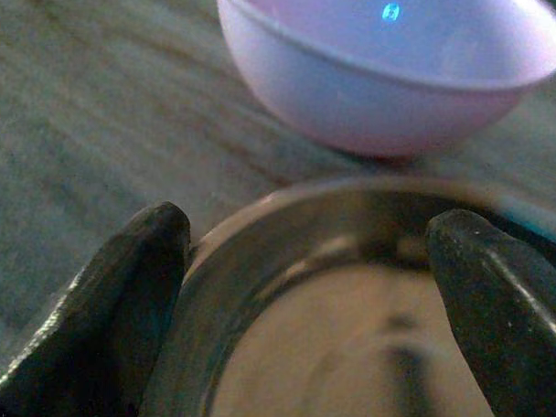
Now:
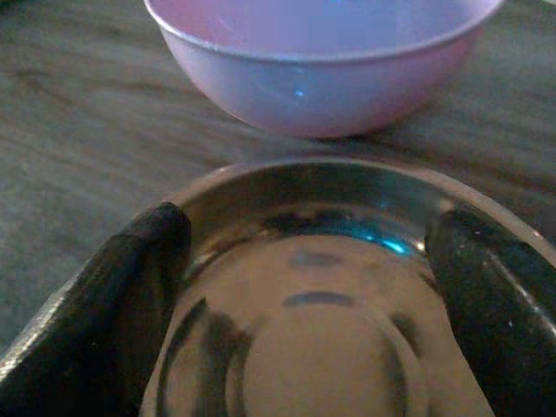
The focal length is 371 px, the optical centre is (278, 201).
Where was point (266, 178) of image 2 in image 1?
moved
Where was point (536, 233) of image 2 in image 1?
hidden
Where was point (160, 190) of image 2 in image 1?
[170, 161]
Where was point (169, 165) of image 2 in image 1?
[183, 138]
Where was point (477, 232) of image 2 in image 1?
on the gripper
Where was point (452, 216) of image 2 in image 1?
on the gripper
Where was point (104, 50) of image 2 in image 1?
[133, 2]
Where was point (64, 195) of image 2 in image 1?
[64, 139]
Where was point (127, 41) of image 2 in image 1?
[159, 0]
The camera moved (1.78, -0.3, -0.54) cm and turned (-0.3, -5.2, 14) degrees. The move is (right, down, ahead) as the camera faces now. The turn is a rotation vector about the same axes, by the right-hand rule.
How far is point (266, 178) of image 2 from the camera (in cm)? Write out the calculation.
Match in image 1: it moved, so can't triangulate
Estimated depth ≈ 13.3 cm
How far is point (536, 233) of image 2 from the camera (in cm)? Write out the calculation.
Match in image 1: hidden, so can't triangulate
Estimated depth ≈ 12.4 cm
